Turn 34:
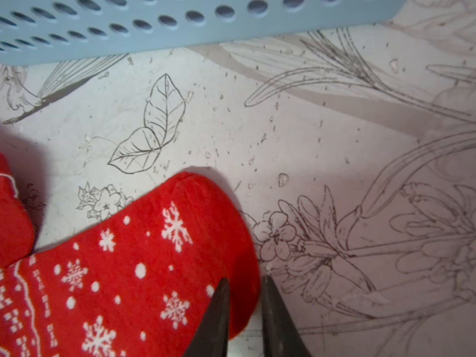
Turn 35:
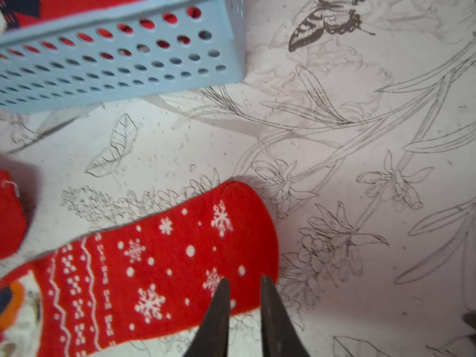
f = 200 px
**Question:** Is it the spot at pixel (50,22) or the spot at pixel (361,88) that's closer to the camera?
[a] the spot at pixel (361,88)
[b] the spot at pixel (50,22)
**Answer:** b

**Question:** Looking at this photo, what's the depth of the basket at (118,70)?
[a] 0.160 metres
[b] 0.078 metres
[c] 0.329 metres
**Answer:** a

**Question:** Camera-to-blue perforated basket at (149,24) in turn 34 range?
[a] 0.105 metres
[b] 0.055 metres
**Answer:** a

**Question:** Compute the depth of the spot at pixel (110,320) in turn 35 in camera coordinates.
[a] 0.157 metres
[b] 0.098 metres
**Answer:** a

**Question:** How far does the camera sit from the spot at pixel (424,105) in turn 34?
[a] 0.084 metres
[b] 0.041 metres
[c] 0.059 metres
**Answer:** a

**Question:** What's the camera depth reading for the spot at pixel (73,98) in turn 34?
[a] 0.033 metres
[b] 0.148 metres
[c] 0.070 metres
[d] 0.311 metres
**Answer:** b

